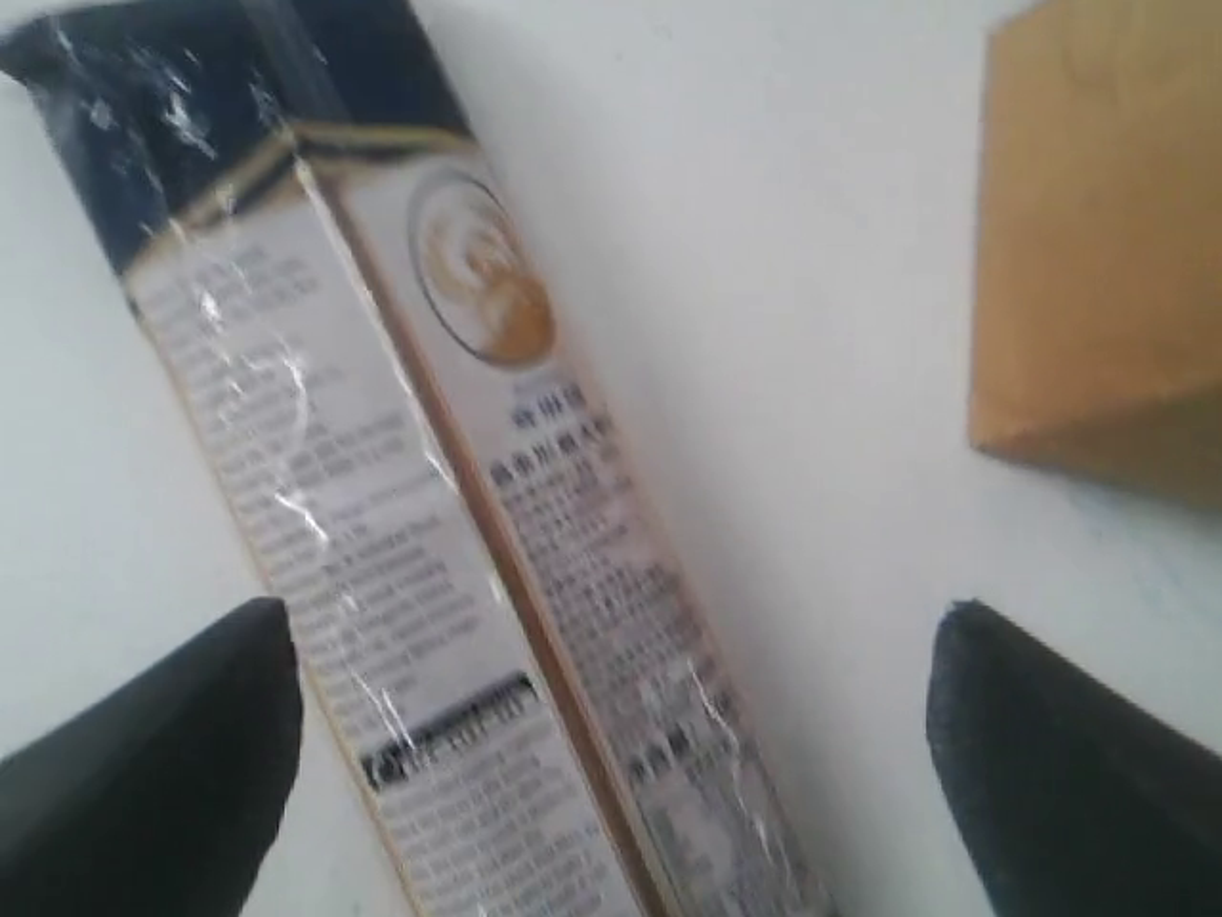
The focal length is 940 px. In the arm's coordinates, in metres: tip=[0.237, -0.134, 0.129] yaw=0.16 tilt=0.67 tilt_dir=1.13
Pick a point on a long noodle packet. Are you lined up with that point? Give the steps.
Long noodle packet: pixel (421, 478)
Going straight down, the gripper lands at: (445, 633)
Gap right in the picture ≈ -0.007 m
Gap up in the picture ≈ 0.033 m
Picture right, in the arm's axes = (cos(yaw), sin(yaw)) = (cos(0.16), sin(0.16)) = (0.987, 0.159)
Picture up, in the arm's axes = (-sin(yaw), cos(yaw)) = (-0.159, 0.987)
Move = gap right × picture right + gap up × picture up = -0.007 × (0.987, 0.159) + 0.033 × (-0.159, 0.987) = (-0.012, 0.031) m
New position = tip + move = (0.237, -0.134) + (-0.012, 0.031) = (0.225, -0.103) m
Distance to move = √((-0.012)² + 0.031²) = 0.033 m
Lined up (within 0.02 m)? 0.033 ≥ 0.02, so no
